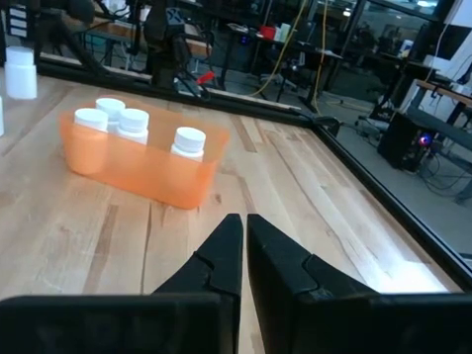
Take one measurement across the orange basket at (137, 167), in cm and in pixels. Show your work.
Actual size ≈ 17.8 cm
Edges: (60, 122), (213, 171)
Size in the image = √((213 - 60)² + (171 - 122)²) = 161 px
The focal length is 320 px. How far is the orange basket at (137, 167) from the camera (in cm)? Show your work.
Depth = focal length × actual size / size in the image = 320 × 17.8 / 161 = 35.4 cm
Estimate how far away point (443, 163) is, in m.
3.433
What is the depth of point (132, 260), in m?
0.288
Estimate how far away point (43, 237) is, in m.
0.285
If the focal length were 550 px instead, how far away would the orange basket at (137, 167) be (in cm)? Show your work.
Depth = focal length × actual size / size in the image = 550 × 17.8 / 161 = 60.8 cm
